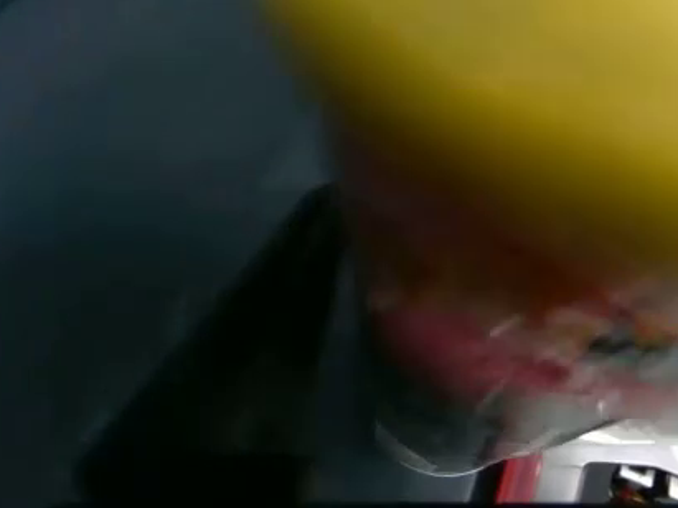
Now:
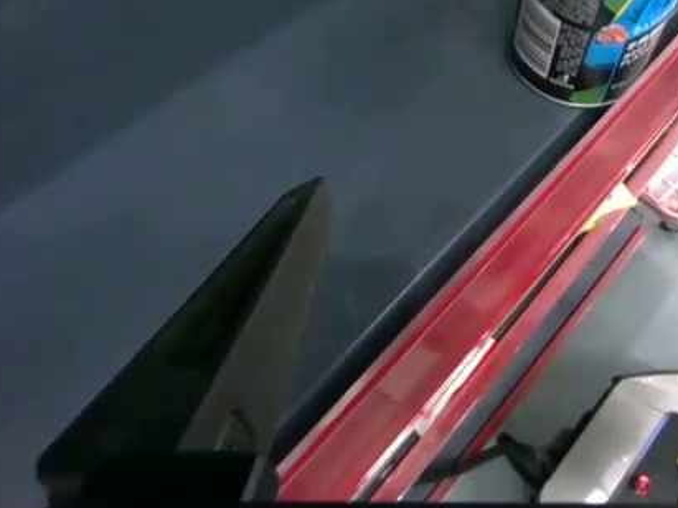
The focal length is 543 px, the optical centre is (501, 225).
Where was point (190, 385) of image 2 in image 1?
on the gripper
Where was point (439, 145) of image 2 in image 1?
out of view
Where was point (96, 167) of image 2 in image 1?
out of view
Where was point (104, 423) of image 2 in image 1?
on the gripper
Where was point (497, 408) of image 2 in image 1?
out of view
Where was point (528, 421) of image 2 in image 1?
out of view
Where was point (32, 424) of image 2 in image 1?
out of view
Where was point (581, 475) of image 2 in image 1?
out of view
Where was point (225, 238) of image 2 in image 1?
out of view
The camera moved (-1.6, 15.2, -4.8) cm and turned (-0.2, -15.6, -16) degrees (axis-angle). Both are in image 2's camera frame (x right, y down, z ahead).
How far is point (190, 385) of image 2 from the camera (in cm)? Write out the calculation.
Match in image 1: it moves with the camera, so can't triangulate
Depth ≈ 7.4 cm
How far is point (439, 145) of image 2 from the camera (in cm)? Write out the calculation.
Match in image 1: out of view, so can't triangulate
Depth ≈ 22.9 cm
